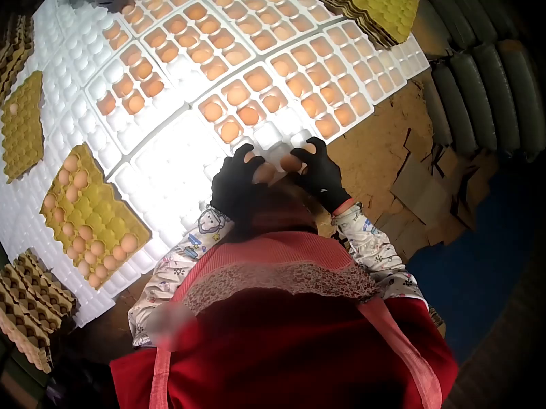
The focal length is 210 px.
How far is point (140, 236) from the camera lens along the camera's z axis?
40.1cm

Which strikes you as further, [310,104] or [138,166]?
[310,104]

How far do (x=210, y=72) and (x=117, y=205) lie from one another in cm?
36.8

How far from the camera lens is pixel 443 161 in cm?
133.4

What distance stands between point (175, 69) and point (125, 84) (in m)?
0.140

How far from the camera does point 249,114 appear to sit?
1.497ft

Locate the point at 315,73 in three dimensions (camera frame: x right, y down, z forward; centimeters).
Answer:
(11.1, -32.3, 44.2)

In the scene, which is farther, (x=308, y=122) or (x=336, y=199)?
(x=308, y=122)

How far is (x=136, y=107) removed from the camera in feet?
1.198

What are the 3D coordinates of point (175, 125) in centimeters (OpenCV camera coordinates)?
(-20.4, -16.8, 38.6)

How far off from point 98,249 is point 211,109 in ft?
1.461

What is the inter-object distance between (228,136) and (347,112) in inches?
12.23

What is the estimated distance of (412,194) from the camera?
147.7cm

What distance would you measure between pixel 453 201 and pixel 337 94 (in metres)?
1.878

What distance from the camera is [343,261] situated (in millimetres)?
271

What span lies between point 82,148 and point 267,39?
1.717ft

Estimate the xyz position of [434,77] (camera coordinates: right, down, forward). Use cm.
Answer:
(136.9, -102.6, 109.8)

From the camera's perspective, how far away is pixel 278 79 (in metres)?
0.396

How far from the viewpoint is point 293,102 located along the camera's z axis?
0.417 meters

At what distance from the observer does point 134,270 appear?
1.505 feet
